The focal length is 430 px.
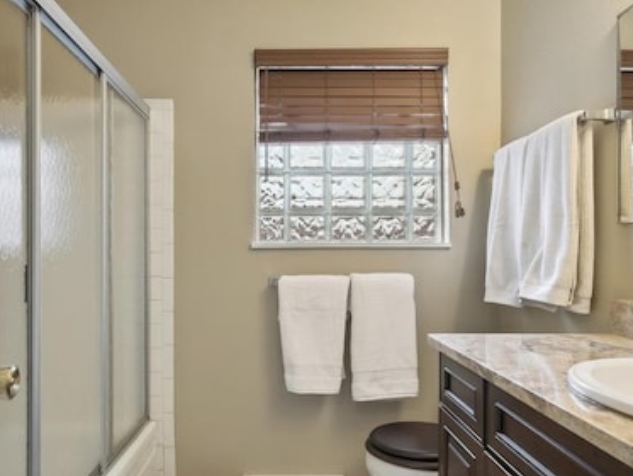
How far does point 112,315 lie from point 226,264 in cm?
55

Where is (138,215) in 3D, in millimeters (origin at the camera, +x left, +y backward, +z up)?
(769, -1818, 93)

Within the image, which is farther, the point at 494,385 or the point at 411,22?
the point at 411,22

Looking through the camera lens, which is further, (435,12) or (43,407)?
(435,12)

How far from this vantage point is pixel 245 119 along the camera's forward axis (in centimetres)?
200

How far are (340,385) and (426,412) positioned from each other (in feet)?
1.42

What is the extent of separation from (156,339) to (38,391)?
87cm

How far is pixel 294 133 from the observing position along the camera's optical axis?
2.02 m

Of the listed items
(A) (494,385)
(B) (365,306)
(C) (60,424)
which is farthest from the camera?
(B) (365,306)

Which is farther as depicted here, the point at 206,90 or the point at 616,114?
the point at 206,90

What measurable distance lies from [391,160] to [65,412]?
5.42ft

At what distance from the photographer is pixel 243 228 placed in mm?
1956

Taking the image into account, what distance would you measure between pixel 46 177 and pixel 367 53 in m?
1.45

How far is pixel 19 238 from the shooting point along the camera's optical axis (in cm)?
100

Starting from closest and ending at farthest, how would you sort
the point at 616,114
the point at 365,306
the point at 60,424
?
1. the point at 60,424
2. the point at 616,114
3. the point at 365,306

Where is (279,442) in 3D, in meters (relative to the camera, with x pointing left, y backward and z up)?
(0.18, -1.90, -0.93)

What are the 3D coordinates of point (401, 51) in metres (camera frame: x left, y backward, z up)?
(-0.37, -2.03, 0.82)

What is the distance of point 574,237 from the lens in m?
1.41

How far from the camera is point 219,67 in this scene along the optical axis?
1999 millimetres

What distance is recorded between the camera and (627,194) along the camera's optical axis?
133 cm

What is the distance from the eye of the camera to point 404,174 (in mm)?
2101

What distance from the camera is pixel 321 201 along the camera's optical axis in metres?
2.07

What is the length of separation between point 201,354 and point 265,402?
0.36 metres
